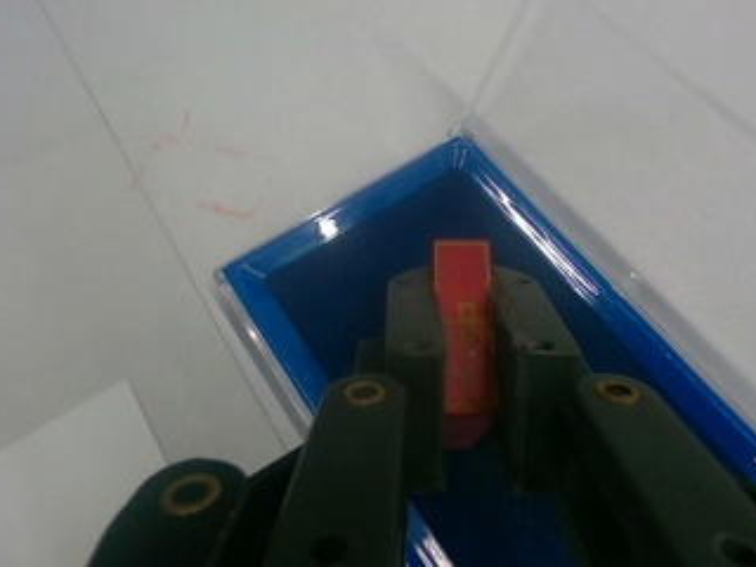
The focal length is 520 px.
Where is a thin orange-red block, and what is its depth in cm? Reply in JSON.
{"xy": [464, 343], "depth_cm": 9.2}
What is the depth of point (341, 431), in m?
0.064
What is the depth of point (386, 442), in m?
0.062
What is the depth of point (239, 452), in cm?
13.1
